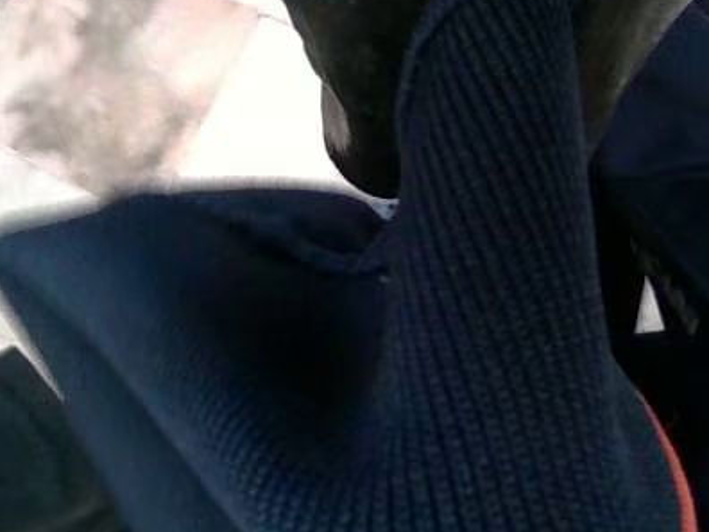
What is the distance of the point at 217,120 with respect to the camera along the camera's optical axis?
0.884 meters

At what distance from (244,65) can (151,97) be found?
0.137m

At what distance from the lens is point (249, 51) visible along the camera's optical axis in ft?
2.797

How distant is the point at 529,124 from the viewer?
0.052 metres

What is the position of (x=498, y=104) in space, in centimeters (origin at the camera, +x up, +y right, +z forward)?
(1.2, 1.1, 5.2)

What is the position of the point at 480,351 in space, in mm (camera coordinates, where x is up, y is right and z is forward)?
(-6, 9, 53)

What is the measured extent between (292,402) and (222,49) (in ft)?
2.824

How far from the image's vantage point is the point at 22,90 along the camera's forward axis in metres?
0.993

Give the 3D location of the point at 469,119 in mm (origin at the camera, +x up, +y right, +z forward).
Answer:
(11, 9, 52)

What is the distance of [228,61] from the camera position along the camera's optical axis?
0.865 meters

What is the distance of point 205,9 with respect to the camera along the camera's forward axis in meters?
0.866

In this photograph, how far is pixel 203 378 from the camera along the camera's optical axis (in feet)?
0.222

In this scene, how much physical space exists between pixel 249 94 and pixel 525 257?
846 mm

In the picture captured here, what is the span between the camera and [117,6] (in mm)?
912

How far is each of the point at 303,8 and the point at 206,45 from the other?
0.862 metres

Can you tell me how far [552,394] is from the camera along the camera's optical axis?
53 mm

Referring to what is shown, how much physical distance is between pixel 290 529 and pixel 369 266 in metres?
0.032
